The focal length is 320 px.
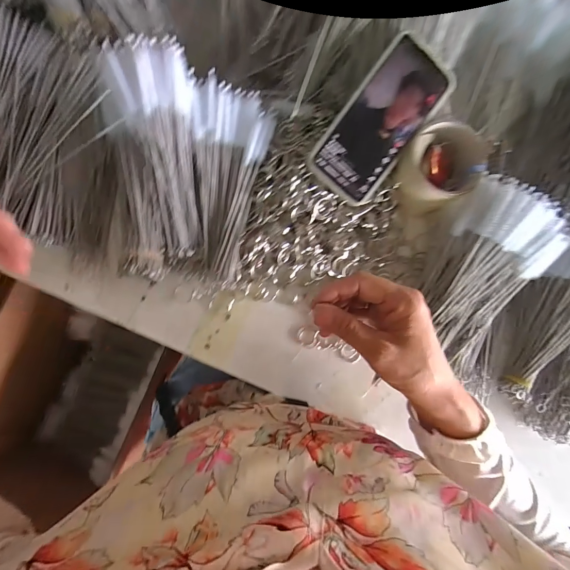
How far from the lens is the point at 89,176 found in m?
0.358

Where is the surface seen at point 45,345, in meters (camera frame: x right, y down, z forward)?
(-0.555, 0.139, 0.743)

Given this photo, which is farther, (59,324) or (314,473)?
(59,324)

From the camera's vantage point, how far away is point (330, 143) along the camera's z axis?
334 millimetres

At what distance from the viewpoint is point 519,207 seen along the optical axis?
314 millimetres

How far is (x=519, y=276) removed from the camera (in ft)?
1.139

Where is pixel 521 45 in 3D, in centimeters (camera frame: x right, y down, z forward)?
(28.6, -29.0, 38.9)

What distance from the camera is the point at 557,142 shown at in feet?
1.293

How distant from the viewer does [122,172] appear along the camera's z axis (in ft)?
1.099

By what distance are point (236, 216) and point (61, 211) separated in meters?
0.191

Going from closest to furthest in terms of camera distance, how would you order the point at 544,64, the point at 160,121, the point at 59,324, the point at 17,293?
the point at 160,121
the point at 544,64
the point at 17,293
the point at 59,324

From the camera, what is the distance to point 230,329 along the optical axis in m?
0.382

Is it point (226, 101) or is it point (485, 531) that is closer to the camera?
point (485, 531)

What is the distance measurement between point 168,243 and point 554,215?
39.7 centimetres

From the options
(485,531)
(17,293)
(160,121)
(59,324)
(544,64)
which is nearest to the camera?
(485,531)

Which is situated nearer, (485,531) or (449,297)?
(485,531)

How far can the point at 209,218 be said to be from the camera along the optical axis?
0.358 metres

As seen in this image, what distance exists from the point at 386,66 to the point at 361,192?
0.124m

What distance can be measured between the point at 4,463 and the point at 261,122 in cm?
89.0

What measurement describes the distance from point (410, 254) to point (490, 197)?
0.108m

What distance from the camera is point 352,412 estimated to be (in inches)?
15.36

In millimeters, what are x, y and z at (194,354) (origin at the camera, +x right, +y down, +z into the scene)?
(-106, 81, 374)

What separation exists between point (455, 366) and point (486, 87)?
1.144 ft
